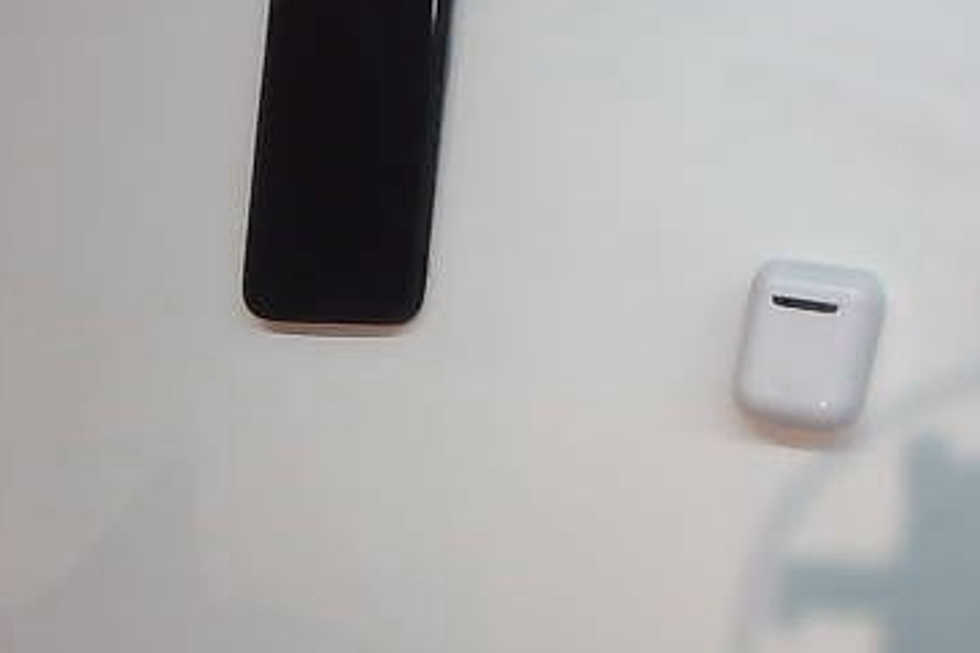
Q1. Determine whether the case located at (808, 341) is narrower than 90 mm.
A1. Yes.

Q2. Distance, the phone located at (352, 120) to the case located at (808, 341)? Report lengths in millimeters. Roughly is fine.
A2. 210 mm.

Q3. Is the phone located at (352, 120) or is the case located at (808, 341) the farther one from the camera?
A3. The phone.

